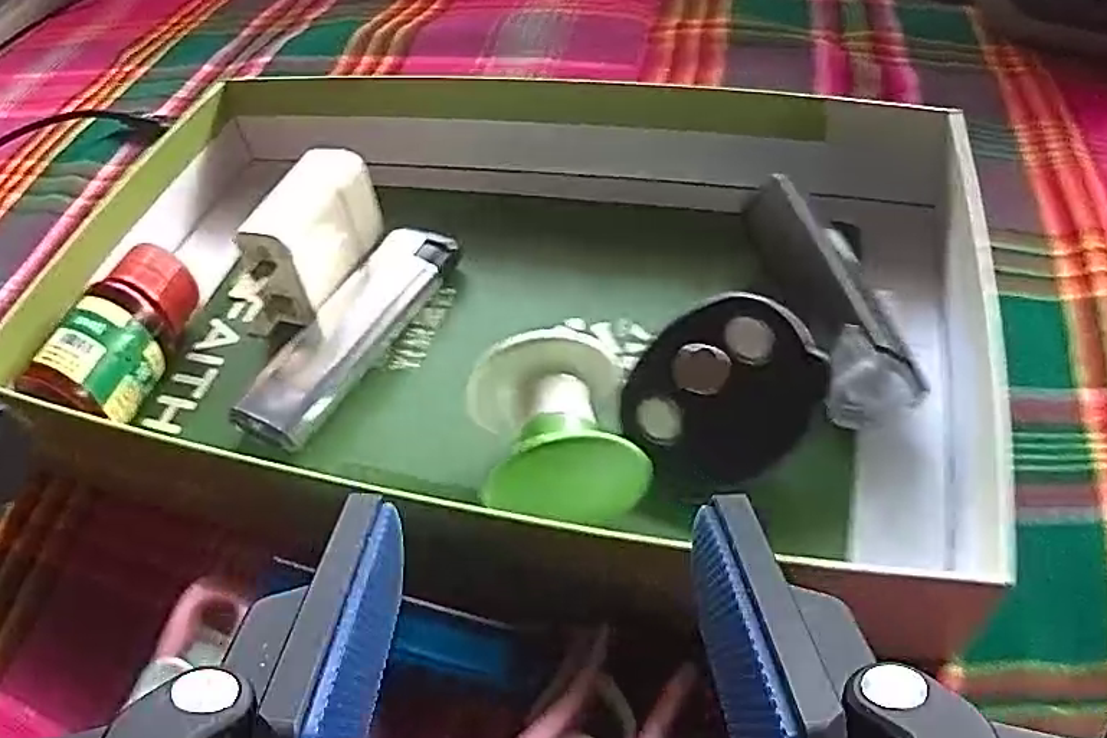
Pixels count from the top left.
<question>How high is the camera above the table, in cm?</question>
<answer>16.6 centimeters</answer>
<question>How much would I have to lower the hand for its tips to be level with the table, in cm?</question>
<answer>5.2 centimeters</answer>
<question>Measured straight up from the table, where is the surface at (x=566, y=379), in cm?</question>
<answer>2.7 centimeters</answer>
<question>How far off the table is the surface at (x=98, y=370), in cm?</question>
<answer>2.8 centimeters</answer>
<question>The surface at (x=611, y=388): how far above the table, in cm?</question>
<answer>1.9 centimeters</answer>
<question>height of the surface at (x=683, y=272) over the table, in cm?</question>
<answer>0.0 centimeters</answer>
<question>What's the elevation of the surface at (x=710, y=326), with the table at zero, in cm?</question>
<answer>2.7 centimeters</answer>
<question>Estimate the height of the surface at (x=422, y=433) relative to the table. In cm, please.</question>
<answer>0.0 centimeters</answer>
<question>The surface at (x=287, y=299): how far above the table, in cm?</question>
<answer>1.5 centimeters</answer>
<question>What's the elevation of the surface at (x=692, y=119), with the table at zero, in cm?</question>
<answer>2.8 centimeters</answer>
